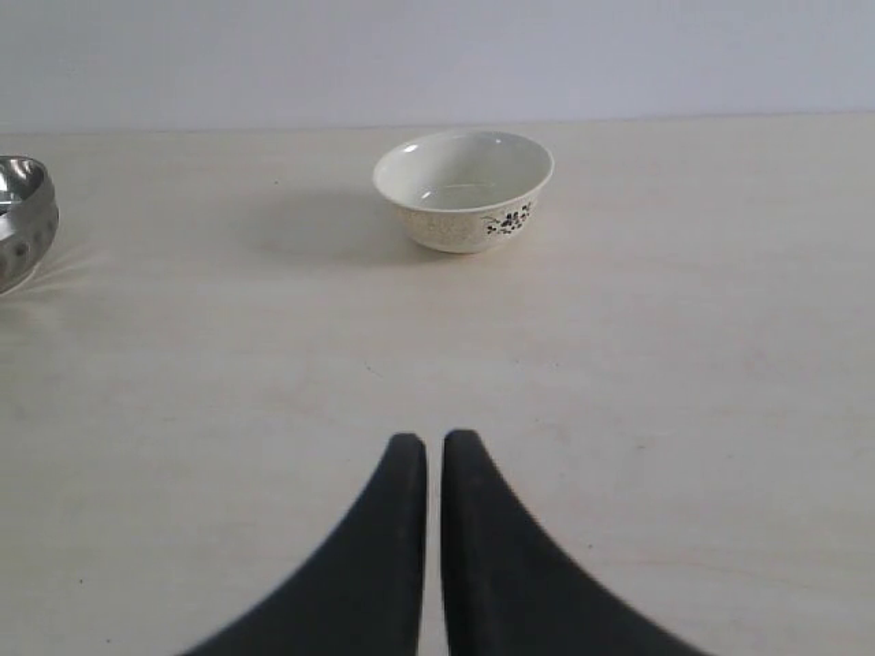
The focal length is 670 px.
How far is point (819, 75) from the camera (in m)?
0.600
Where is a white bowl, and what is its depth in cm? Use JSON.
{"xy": [462, 190], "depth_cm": 52.4}
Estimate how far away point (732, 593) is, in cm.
26.9
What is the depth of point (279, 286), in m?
0.473
